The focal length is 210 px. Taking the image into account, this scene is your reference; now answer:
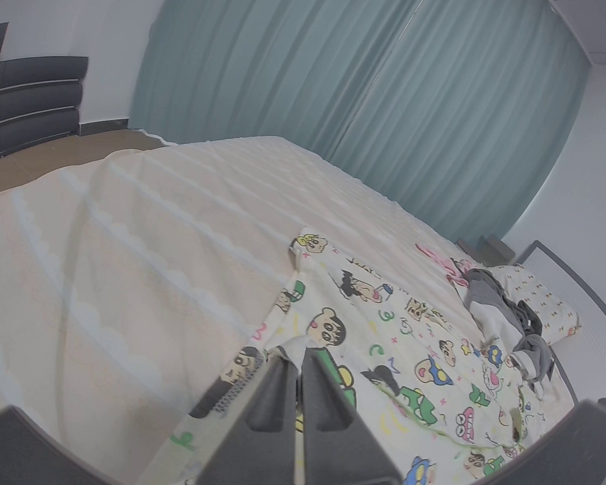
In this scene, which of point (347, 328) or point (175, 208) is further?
point (175, 208)

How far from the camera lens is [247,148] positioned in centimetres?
59.5

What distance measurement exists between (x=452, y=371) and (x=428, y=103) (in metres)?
1.478

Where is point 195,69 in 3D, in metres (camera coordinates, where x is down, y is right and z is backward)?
(-1.194, -0.730, -1.060)

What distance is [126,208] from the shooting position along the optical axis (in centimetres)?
18.5

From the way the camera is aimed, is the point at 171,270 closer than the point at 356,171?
Yes

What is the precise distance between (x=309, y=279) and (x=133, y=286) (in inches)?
6.83

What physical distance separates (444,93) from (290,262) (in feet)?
5.071

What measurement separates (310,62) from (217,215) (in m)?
1.317

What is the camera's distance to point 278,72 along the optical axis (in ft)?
3.499

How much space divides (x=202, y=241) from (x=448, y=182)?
5.375 feet

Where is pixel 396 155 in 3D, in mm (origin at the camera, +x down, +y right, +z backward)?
(-576, 625, -1247)

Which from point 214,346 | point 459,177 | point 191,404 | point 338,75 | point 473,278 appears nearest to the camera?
point 191,404

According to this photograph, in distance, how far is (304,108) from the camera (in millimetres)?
1171

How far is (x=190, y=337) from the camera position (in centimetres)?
12.8

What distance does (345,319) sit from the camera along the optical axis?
20.6 cm

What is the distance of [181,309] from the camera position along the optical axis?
0.464 feet

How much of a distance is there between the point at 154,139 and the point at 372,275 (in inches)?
73.40

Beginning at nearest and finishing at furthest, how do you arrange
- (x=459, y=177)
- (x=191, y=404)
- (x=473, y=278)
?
1. (x=191, y=404)
2. (x=473, y=278)
3. (x=459, y=177)

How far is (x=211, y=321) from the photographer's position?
0.148 meters

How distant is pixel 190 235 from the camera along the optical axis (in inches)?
8.18

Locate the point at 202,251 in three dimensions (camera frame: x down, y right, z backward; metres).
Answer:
(0.009, -0.103, -0.199)

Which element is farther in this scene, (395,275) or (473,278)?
(473,278)
